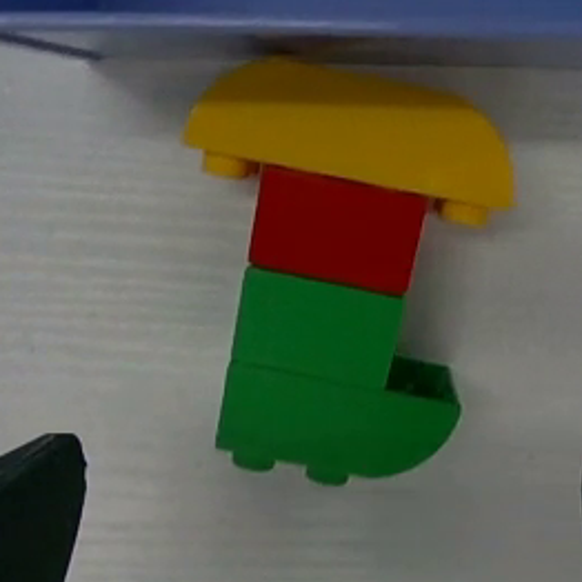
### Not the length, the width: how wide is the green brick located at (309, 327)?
Around 1.8 cm, I'd say.

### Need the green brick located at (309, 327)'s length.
3.0 cm.

